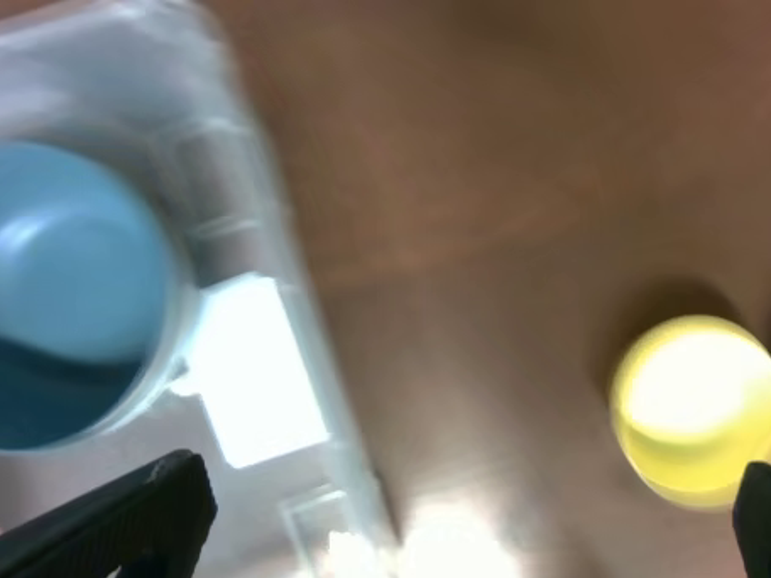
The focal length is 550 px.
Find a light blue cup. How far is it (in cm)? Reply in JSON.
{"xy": [51, 254], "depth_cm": 35.4}
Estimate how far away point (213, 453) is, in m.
0.394
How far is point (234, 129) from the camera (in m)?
0.386
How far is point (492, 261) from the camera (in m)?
0.400
